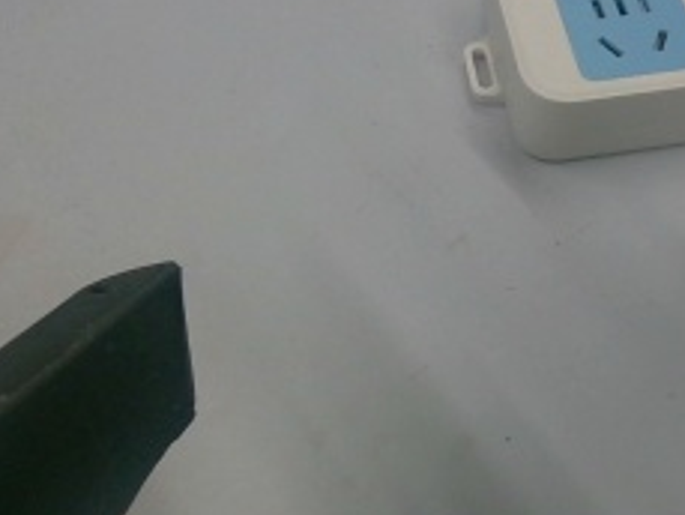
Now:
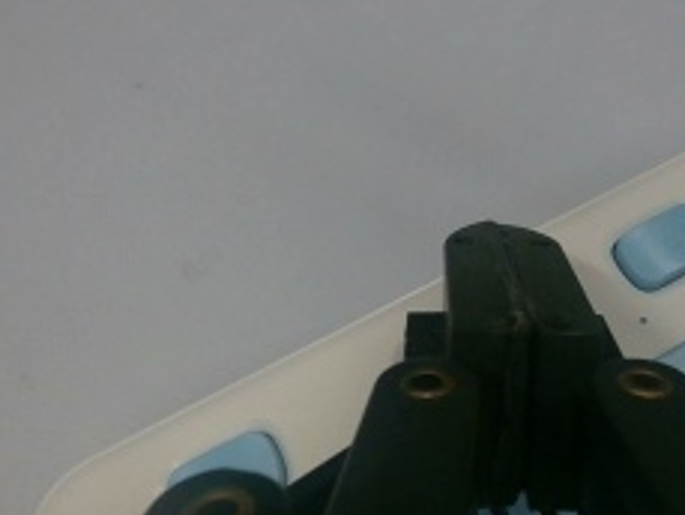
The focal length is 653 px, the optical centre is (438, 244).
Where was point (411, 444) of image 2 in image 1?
on the gripper
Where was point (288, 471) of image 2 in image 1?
out of view
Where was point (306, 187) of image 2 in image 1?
out of view
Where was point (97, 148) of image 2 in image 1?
out of view
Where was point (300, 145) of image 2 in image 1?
out of view
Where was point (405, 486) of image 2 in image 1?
on the gripper
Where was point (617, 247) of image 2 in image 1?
out of view
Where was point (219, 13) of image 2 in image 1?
out of view
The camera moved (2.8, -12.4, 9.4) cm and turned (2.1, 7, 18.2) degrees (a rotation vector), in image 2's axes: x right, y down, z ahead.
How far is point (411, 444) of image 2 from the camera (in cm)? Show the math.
In image 1: it moves with the camera, so can't triangulate
Depth ≈ 6.2 cm
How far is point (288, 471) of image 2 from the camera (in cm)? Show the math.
In image 1: out of view, so can't triangulate
Depth ≈ 10.2 cm
